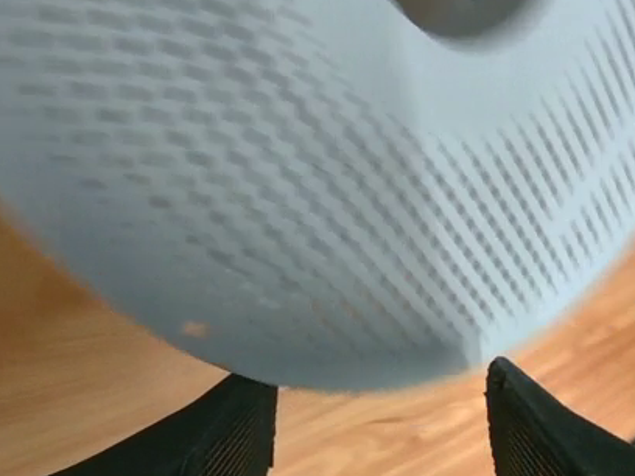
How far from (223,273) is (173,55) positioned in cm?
3.4

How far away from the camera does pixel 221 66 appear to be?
0.100 m

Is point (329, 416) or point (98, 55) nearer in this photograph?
point (98, 55)

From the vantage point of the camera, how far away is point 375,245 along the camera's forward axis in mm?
119

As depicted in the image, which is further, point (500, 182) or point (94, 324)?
point (94, 324)

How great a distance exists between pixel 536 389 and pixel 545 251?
37 millimetres

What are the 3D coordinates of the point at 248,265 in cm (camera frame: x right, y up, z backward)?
(-1.1, -0.5, -11.1)

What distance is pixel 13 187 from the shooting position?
98mm

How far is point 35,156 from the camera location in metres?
0.095

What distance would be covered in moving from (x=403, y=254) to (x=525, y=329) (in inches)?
1.63

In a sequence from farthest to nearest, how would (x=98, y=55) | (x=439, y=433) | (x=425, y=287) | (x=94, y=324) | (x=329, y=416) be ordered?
1. (x=439, y=433)
2. (x=329, y=416)
3. (x=94, y=324)
4. (x=425, y=287)
5. (x=98, y=55)

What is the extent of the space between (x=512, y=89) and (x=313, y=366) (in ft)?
0.216

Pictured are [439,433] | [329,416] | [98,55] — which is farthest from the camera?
[439,433]

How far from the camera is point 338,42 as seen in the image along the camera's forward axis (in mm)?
108

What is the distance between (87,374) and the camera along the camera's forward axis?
0.176 meters

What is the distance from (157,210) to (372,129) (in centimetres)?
3.8

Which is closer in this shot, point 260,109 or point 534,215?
point 260,109

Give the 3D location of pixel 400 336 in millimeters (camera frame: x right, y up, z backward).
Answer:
(16, -19, -129)

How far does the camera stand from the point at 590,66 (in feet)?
0.456

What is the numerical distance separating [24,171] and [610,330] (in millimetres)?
271

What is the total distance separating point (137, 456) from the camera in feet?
0.292

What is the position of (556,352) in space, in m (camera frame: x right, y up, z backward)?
(0.103, -0.049, -0.279)

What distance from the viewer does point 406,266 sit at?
0.124 metres
